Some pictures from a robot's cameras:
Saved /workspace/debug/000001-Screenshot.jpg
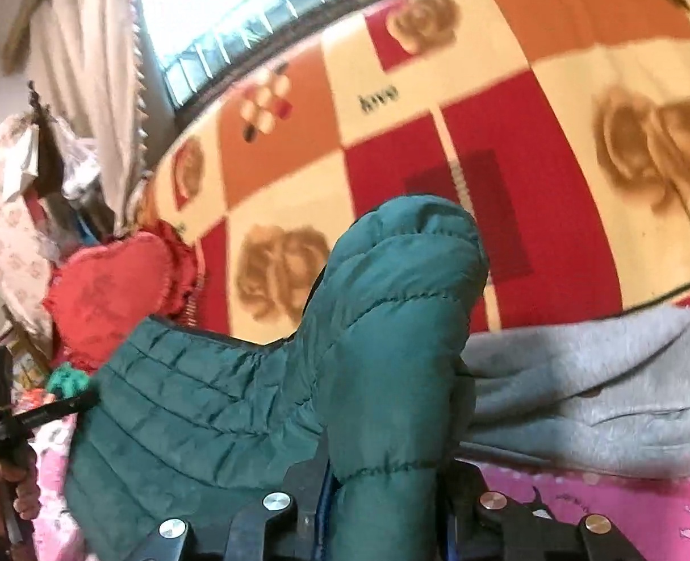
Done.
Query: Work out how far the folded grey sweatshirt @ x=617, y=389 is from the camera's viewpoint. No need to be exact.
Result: approx. 8 inches
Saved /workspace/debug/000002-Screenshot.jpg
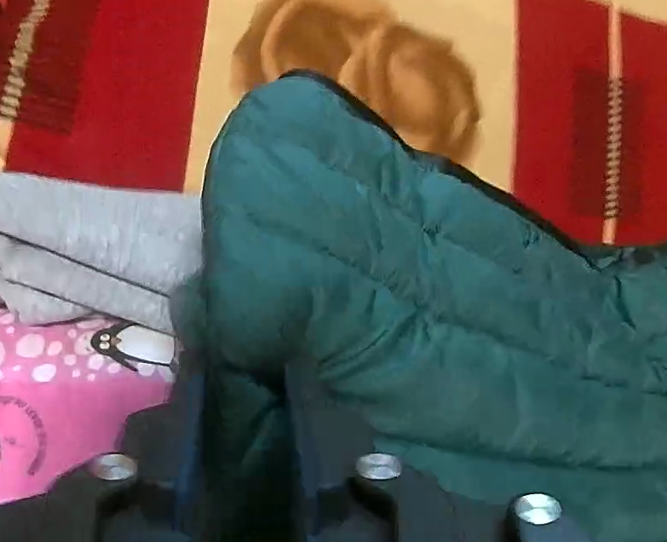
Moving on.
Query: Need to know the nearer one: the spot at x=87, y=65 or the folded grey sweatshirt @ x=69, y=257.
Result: the folded grey sweatshirt @ x=69, y=257
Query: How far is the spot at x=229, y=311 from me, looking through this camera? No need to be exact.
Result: approx. 5 inches
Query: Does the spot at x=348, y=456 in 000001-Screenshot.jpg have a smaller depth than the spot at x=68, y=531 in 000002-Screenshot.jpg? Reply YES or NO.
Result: NO
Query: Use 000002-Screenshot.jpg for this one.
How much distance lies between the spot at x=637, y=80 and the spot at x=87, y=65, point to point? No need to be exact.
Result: approx. 21 inches
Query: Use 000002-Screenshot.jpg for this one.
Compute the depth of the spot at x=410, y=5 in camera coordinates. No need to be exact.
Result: approx. 15 inches
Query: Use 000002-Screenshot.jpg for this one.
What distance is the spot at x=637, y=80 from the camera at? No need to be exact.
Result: approx. 18 inches
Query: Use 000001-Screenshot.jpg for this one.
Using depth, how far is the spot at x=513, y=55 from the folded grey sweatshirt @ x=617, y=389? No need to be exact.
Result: approx. 15 inches
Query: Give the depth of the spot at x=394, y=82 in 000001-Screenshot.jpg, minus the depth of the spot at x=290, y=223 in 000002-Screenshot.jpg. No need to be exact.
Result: 10 inches
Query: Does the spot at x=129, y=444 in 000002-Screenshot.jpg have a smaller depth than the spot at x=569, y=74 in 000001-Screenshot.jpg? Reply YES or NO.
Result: YES
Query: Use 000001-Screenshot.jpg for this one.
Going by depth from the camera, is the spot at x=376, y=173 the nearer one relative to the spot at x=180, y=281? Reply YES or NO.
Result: YES
